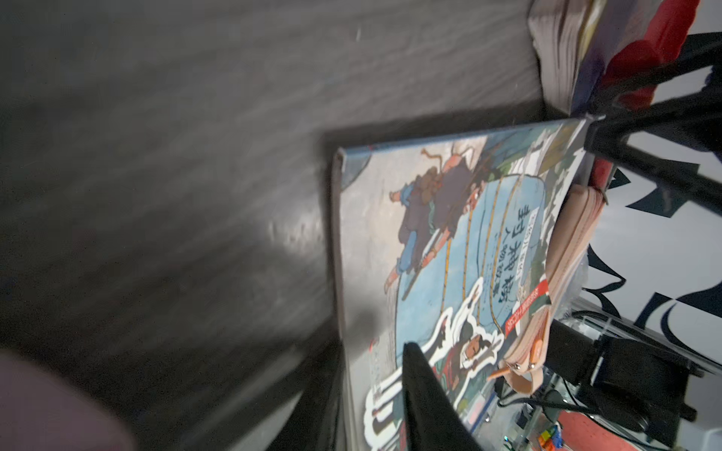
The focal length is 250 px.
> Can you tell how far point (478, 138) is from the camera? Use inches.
3.8 inches.
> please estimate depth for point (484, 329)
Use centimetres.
17.1 centimetres.
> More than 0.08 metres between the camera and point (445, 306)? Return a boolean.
True
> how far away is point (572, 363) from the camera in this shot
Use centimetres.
32.3 centimetres.
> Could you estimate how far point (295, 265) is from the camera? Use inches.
2.7 inches.
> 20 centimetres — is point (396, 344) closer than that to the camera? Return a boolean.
True
